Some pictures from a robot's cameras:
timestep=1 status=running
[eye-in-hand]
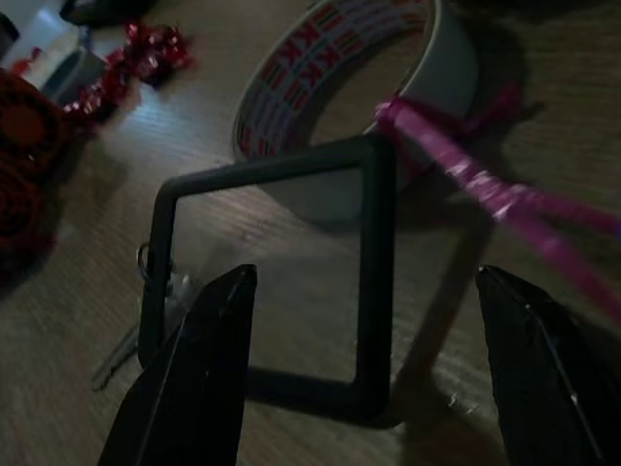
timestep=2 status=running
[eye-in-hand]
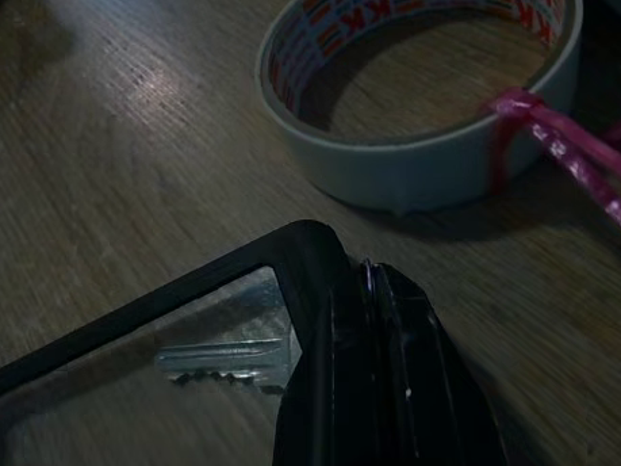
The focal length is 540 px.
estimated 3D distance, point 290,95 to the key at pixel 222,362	3.2 inches.
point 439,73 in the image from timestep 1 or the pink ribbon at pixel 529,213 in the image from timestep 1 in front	The pink ribbon at pixel 529,213 in the image from timestep 1.
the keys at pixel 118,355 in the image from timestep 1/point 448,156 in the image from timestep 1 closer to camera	Point 448,156 in the image from timestep 1.
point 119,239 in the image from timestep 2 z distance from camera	6.4 inches.
